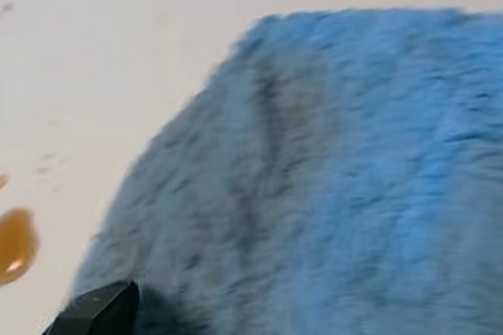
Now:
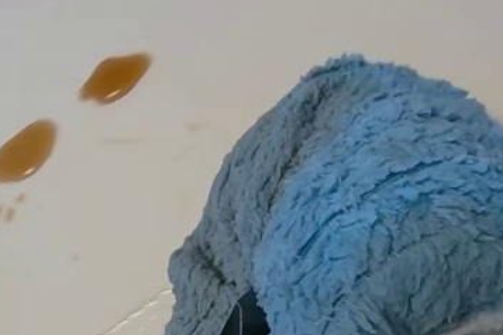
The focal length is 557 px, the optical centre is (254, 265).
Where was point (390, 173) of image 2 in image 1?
moved
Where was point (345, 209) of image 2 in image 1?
moved
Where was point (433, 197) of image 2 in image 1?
moved
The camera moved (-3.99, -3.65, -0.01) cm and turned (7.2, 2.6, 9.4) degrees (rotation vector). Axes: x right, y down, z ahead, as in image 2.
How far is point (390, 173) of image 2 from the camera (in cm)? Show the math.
In image 1: it moved, so can't triangulate
Depth ≈ 9.7 cm
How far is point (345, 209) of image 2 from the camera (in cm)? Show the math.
In image 1: it moved, so can't triangulate
Depth ≈ 9.5 cm
